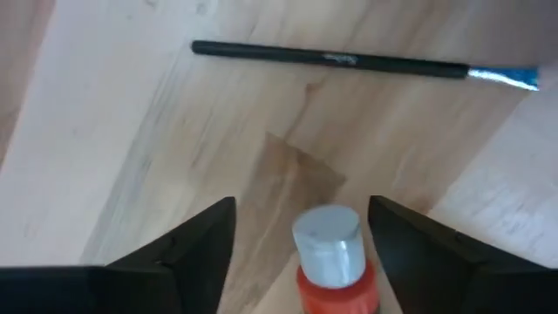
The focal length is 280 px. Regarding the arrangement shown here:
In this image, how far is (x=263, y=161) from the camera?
0.119 metres

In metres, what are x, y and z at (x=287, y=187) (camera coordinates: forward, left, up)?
(0.123, -0.003, -0.012)

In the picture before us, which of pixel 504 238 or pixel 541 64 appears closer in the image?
pixel 541 64

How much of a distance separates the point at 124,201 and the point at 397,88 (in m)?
0.124

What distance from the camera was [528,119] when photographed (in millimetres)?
117

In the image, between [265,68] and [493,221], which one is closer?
[265,68]

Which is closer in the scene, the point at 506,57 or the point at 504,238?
the point at 506,57

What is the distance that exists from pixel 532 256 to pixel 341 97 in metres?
0.129

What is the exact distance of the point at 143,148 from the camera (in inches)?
4.53

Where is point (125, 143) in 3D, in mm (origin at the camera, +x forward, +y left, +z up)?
(114, 63, 7)

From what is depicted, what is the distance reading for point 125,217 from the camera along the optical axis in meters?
0.125

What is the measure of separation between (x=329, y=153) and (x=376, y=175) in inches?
0.93

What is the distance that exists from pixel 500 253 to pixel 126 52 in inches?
5.08

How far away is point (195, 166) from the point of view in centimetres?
11.8

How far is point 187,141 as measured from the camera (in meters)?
0.115

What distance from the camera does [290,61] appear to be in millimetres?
105

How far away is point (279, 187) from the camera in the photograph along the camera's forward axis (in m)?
0.123
